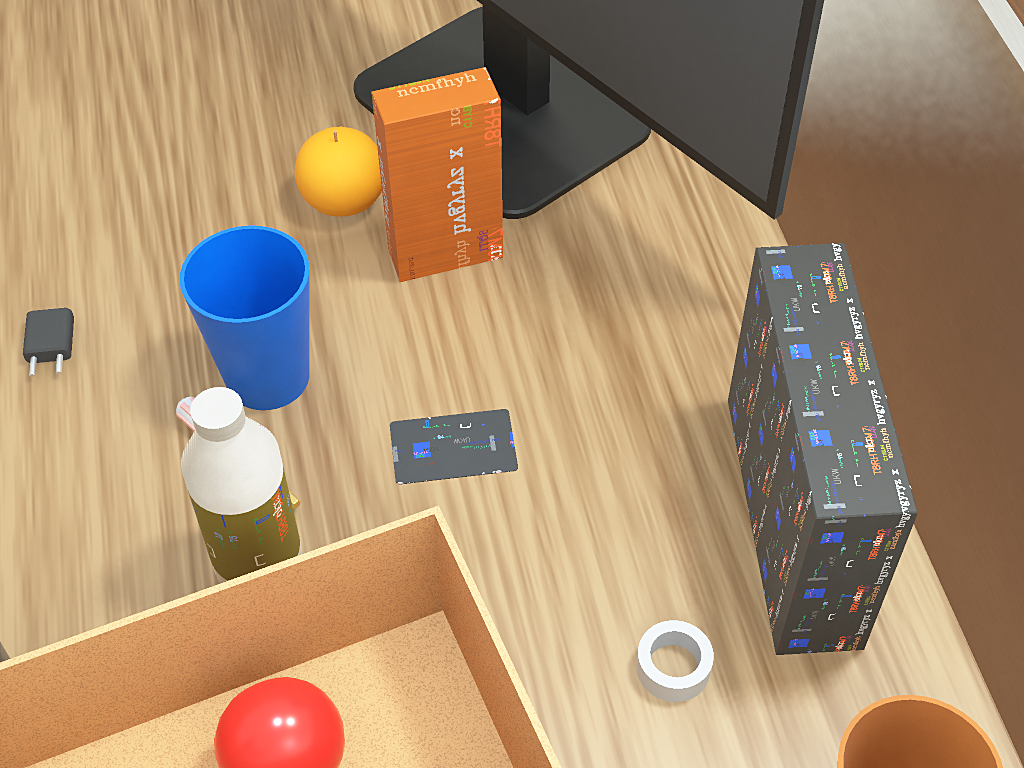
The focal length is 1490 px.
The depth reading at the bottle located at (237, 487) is 34.7in.
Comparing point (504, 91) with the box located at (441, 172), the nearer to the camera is the box located at (441, 172).
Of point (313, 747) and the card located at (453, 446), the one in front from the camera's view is point (313, 747).
